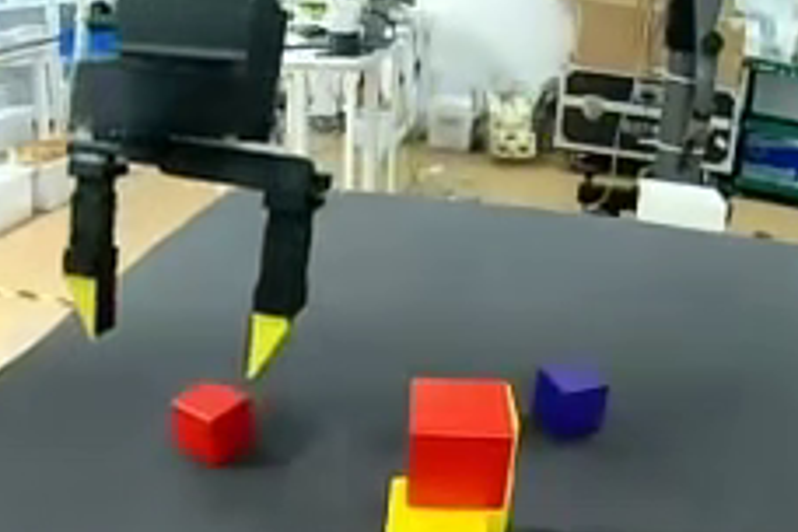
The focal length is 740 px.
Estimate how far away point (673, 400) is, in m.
0.449
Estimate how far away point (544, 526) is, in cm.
34.3
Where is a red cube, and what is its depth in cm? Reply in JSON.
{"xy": [463, 418], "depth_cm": 21.6}
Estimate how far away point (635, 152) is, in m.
3.567
